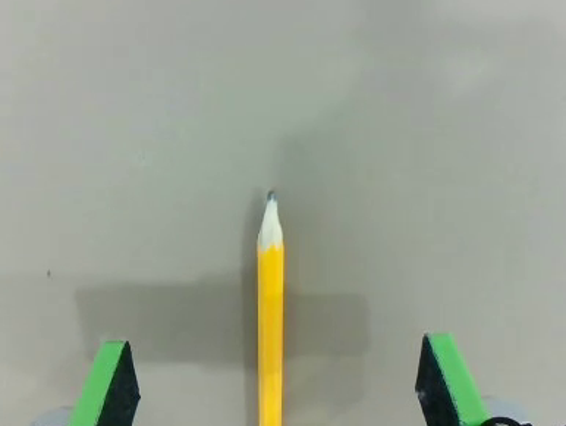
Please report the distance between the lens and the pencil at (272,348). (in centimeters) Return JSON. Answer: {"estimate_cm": 16.1}
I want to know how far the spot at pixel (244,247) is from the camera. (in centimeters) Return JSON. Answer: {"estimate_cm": 15.6}
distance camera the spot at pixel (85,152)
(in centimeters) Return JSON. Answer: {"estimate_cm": 14.5}
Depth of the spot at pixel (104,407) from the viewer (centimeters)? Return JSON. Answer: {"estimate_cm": 10.9}
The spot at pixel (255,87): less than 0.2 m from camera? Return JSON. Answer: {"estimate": true}
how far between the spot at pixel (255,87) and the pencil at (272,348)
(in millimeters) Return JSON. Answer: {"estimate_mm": 78}
